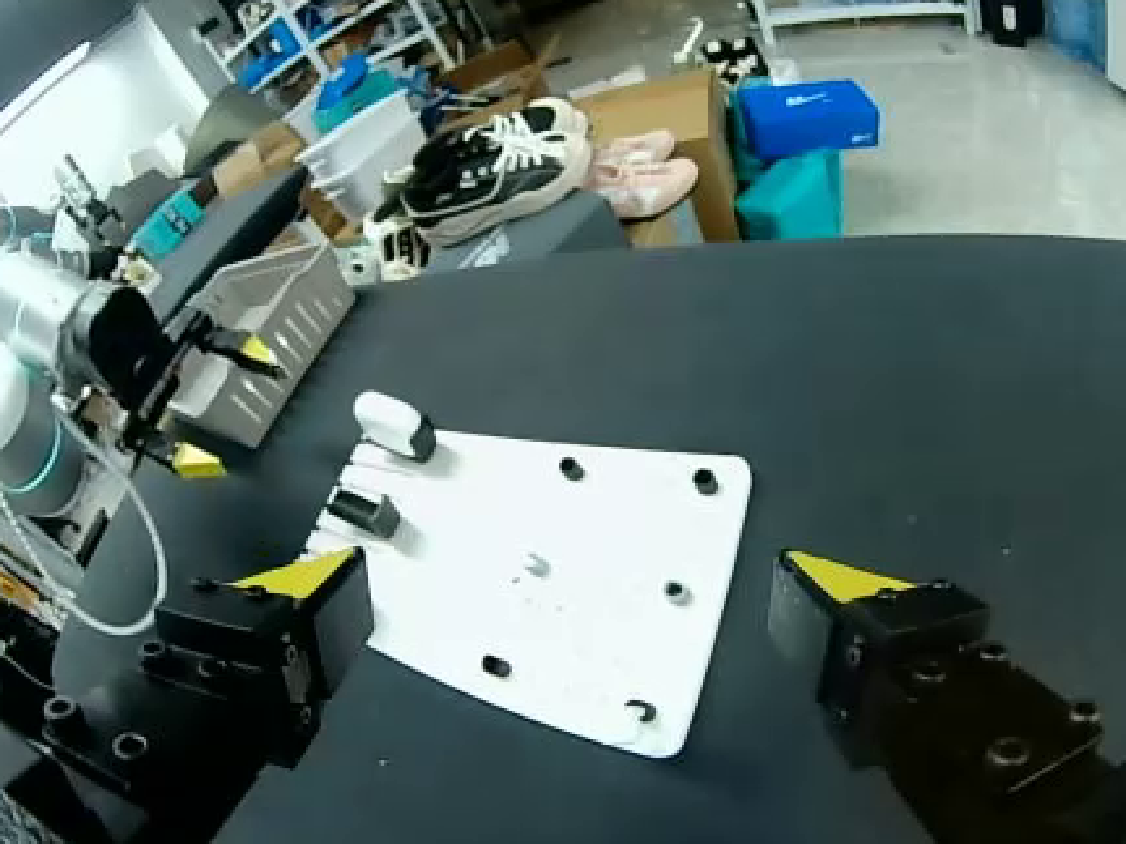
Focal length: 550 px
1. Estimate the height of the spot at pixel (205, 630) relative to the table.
22.0 cm
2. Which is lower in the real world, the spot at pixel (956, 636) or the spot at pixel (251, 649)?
the spot at pixel (956, 636)
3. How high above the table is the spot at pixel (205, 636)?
22.0 cm
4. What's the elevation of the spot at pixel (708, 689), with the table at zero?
0.0 cm
